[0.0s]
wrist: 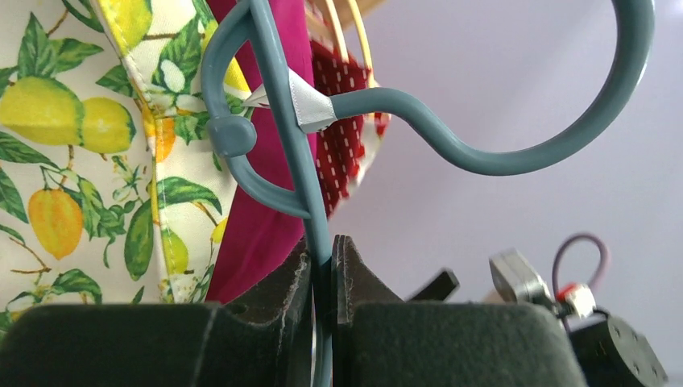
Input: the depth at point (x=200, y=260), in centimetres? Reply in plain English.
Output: About 14.2 cm from the camera.
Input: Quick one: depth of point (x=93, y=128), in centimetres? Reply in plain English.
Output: Approximately 13.4 cm.
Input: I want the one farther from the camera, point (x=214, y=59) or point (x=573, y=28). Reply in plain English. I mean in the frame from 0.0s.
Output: My answer is point (x=573, y=28).
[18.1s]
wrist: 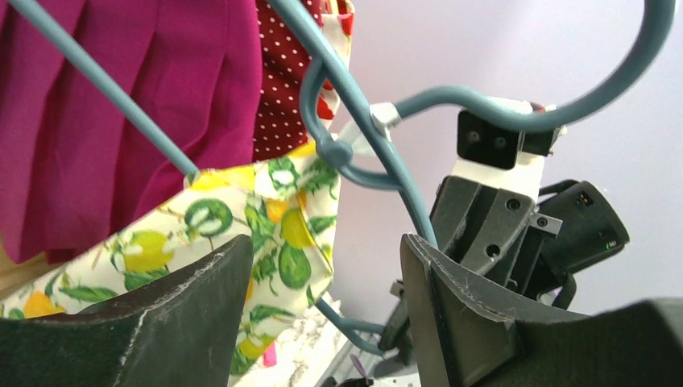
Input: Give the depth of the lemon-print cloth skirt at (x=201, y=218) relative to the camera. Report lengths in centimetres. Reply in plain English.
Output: 15.2 cm.
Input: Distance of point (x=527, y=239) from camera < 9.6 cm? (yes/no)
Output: no
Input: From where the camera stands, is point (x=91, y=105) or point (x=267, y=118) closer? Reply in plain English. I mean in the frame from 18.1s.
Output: Point (x=91, y=105), I think.
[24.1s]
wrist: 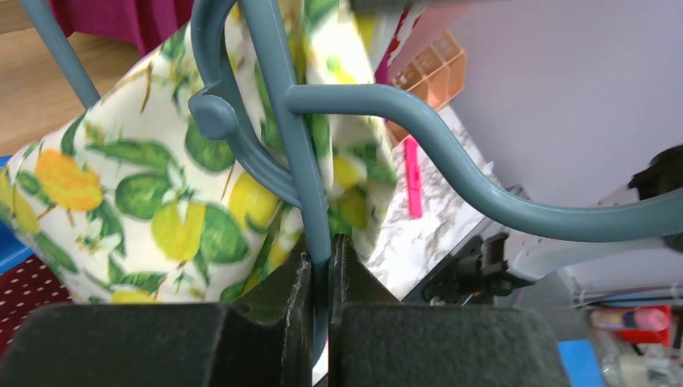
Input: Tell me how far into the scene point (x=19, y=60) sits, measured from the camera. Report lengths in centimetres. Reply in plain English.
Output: Somewhere near 41.1 cm.
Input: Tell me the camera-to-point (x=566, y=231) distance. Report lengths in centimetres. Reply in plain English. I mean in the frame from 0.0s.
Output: Roughly 71.1 cm from the viewpoint.
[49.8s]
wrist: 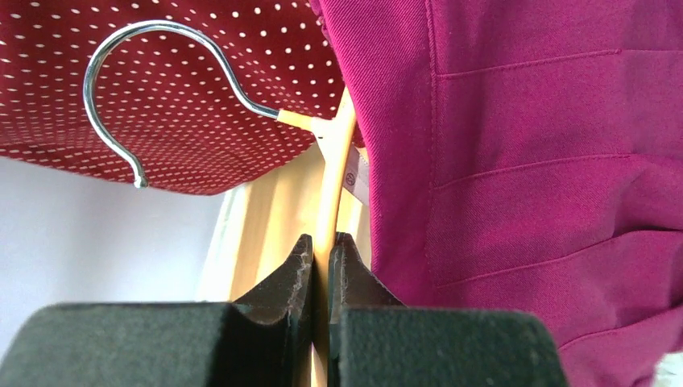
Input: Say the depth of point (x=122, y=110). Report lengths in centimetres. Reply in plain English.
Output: Roughly 31.0 cm from the viewpoint.
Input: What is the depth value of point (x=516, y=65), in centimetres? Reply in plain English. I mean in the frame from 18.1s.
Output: It's roughly 66.1 cm from the lens.
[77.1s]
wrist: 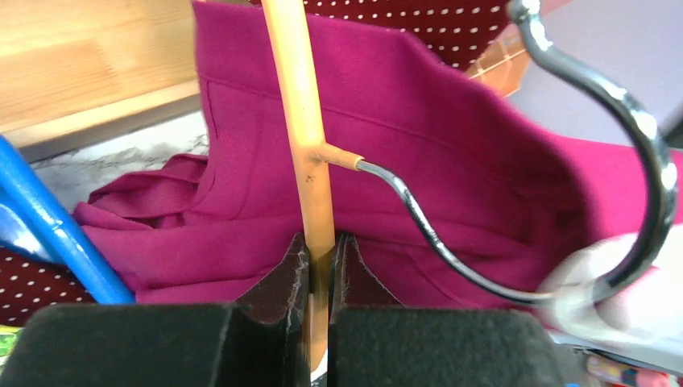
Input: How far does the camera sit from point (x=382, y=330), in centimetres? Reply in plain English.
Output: Approximately 3.2 cm.
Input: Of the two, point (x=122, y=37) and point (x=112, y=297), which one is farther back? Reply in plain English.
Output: Point (x=122, y=37) is the farther one.
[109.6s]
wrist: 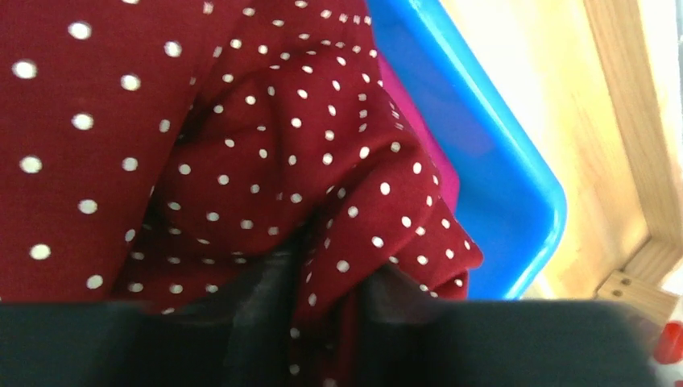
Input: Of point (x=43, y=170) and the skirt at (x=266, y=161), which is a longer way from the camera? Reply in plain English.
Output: That's the skirt at (x=266, y=161).
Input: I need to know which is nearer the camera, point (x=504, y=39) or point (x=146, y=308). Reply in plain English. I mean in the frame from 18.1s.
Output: Looks like point (x=146, y=308).
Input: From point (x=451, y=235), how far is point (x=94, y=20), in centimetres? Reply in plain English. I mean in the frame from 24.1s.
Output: I get 61.8 cm.
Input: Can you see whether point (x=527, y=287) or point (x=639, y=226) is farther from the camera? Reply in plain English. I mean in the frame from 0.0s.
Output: Probably point (x=639, y=226).
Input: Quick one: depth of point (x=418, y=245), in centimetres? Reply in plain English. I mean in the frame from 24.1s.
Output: That's 62.7 cm.
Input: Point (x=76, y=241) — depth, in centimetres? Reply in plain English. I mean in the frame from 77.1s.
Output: 23.5 cm from the camera.
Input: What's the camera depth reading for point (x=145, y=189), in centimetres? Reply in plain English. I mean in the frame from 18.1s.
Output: The camera is 26.2 cm from point (x=145, y=189).
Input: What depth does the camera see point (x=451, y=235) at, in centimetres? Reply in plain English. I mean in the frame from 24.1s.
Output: I'd estimate 67.4 cm.
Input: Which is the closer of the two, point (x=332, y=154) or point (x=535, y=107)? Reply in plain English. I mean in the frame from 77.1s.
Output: Pretty sure it's point (x=332, y=154).
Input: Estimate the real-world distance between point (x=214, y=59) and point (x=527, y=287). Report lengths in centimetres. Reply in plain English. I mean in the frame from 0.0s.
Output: Somewhere around 25.9 cm.
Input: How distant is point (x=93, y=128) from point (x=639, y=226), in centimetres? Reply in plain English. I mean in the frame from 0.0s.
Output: I'd say 85.6 cm.
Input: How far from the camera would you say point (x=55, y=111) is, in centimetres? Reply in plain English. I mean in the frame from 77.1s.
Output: Looks like 33.1 cm.
